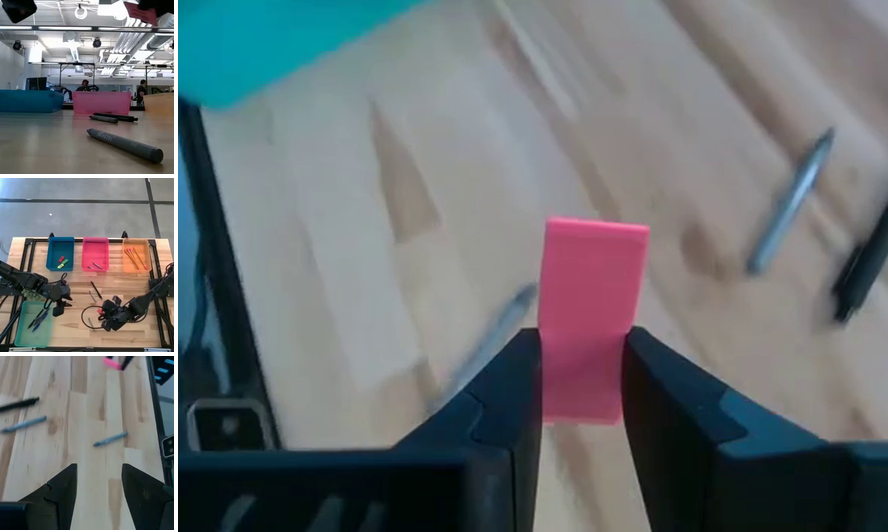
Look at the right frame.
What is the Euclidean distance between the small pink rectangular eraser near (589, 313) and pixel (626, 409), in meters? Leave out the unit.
0.020
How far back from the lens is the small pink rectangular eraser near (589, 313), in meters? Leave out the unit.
0.098
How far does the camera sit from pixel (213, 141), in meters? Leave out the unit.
0.355
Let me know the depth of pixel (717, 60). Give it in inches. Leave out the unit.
11.2
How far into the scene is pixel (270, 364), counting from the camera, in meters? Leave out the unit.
0.287
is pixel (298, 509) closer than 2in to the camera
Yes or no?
yes
